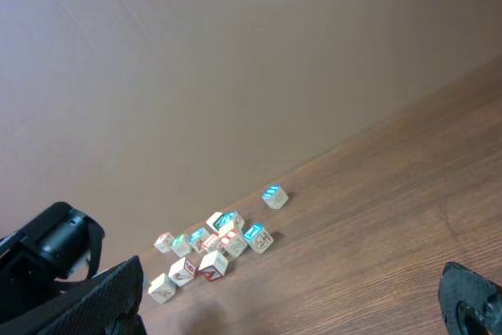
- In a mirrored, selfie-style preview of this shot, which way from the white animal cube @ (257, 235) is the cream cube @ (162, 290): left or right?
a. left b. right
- b. right
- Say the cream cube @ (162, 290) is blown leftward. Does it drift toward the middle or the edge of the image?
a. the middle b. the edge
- b. the edge
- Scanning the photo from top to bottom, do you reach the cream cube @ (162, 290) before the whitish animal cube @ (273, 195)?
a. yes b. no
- b. no
